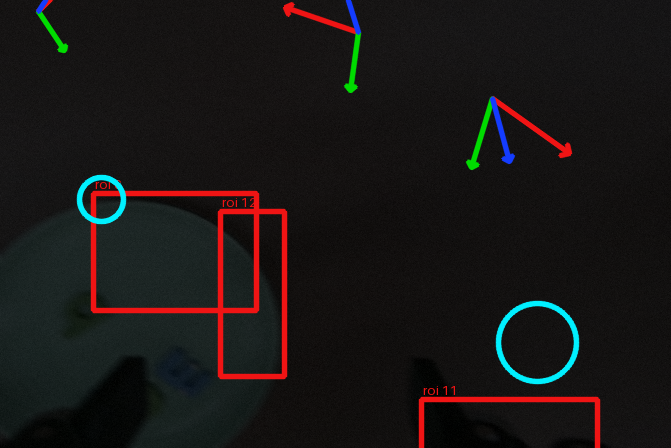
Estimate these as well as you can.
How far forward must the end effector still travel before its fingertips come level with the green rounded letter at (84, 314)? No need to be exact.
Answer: Roughly 15 cm ahead of the tips.
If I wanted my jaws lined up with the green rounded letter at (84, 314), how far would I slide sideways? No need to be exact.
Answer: It comes to 15 cm left.
